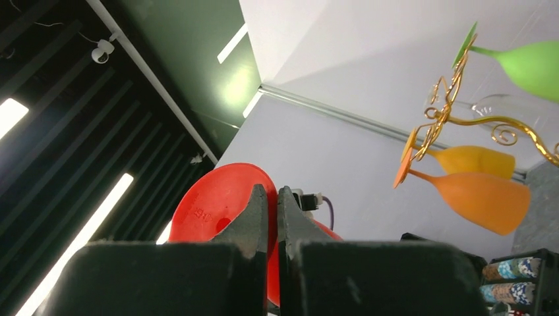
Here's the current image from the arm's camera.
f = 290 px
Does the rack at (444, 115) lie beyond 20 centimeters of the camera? Yes.
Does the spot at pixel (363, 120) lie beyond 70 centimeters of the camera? Yes.
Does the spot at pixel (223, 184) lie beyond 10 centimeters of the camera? Yes.
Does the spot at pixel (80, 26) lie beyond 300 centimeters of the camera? No.
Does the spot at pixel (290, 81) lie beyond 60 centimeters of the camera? Yes.
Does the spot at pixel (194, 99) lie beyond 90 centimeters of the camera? Yes.
